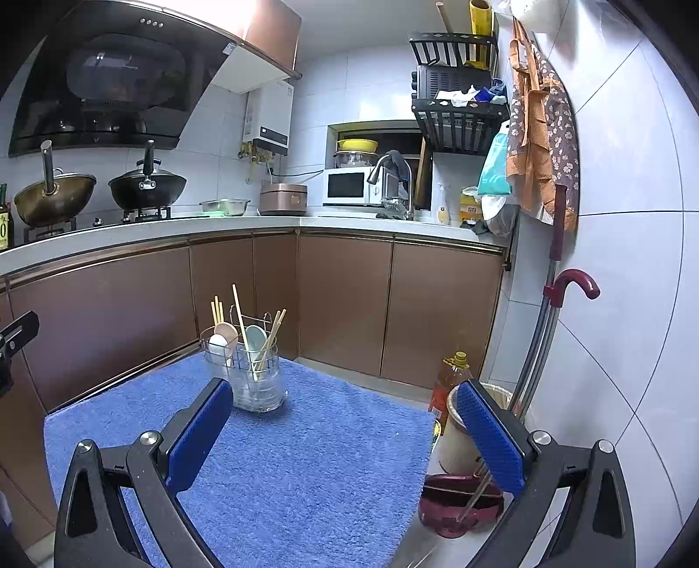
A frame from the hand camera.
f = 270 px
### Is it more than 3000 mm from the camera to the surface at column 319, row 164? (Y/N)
N.

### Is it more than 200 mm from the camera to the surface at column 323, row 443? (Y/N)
Y.

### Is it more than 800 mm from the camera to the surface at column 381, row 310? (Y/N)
Y.

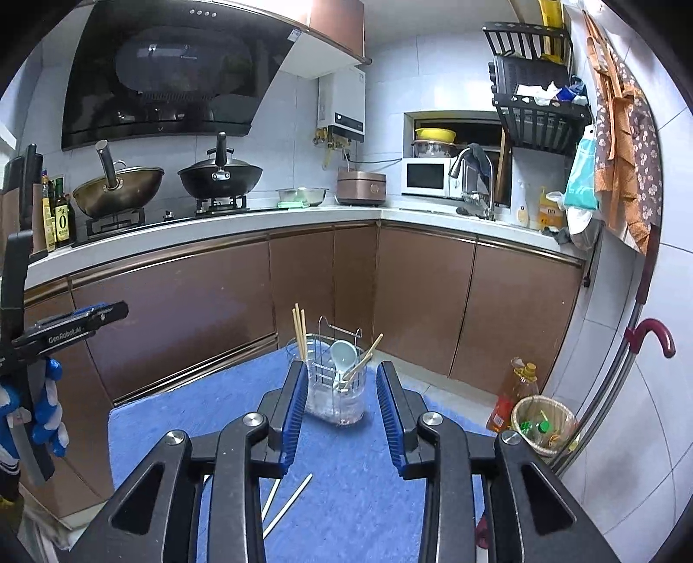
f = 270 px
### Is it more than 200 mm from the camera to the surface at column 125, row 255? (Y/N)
Y.

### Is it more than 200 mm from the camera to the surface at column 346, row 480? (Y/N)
Y.

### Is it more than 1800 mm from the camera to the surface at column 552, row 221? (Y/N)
N.

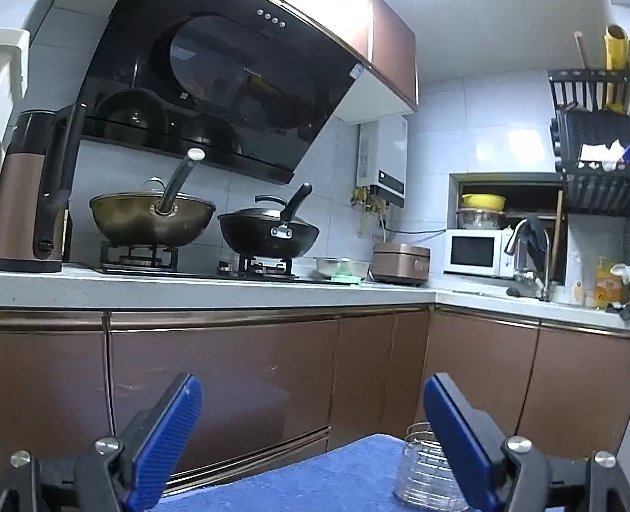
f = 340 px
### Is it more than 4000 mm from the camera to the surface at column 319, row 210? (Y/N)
N.

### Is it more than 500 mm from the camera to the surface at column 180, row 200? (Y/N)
Y.

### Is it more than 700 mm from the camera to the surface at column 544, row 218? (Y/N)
Y.

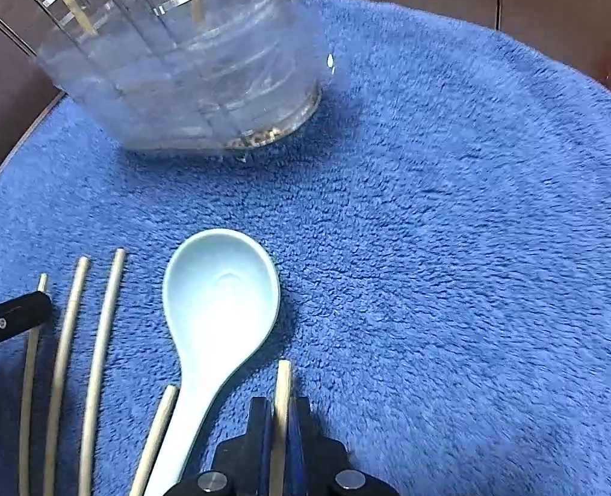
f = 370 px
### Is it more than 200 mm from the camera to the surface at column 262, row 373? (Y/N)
N.

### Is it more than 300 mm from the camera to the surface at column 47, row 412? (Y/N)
N.

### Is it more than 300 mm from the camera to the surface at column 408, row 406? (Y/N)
N.

